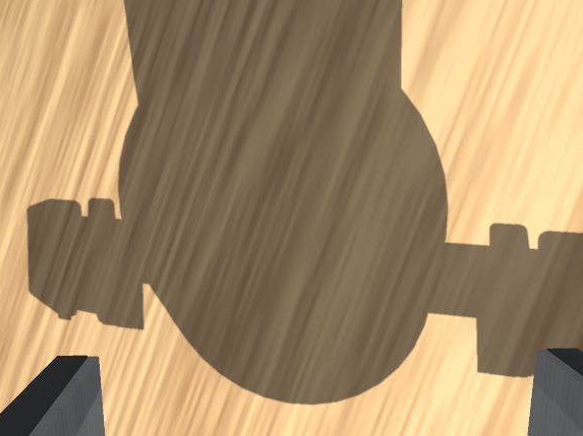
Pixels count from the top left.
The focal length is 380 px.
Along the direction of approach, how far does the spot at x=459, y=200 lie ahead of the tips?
0.031 meters
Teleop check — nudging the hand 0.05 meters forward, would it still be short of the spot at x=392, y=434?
no
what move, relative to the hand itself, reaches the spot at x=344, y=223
right by 0.014 meters, up by 0.032 meters, forward by 0.037 meters
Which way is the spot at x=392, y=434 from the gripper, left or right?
right
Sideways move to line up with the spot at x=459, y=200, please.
right by 0.046 meters
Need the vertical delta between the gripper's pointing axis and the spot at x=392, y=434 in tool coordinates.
down by 0.030 meters
